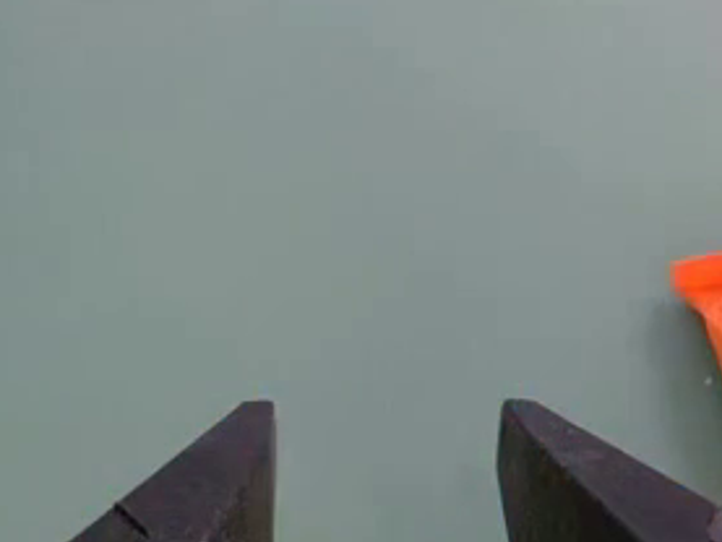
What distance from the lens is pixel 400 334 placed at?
0.753ft

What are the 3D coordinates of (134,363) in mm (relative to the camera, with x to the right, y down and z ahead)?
(-63, 26, 233)

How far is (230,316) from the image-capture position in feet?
0.77

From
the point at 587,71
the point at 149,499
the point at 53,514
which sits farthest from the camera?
the point at 587,71

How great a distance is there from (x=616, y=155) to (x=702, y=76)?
1.39 inches

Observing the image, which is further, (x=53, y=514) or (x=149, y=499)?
(x=53, y=514)

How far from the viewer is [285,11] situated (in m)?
0.27

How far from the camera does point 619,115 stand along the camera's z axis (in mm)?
246

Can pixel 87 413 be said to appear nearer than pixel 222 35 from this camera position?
Yes

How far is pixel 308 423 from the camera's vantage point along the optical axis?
0.732 ft

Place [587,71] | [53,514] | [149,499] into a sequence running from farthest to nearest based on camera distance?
[587,71]
[53,514]
[149,499]

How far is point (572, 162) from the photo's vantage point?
24.3 cm

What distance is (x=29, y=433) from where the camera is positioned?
0.23 meters

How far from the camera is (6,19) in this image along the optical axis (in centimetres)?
27.9

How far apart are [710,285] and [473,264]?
0.197 feet

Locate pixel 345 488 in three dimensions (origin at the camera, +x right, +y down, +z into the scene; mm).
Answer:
(-4, 56, 216)

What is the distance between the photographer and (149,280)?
9.51 inches

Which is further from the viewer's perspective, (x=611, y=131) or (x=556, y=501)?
(x=611, y=131)

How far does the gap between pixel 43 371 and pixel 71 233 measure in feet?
0.14

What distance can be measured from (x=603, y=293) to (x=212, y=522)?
0.18 metres

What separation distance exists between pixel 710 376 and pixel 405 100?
0.11m

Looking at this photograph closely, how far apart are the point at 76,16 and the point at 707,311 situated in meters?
0.21

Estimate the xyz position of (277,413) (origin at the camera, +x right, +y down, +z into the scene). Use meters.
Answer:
(-0.022, 0.038, 0.225)
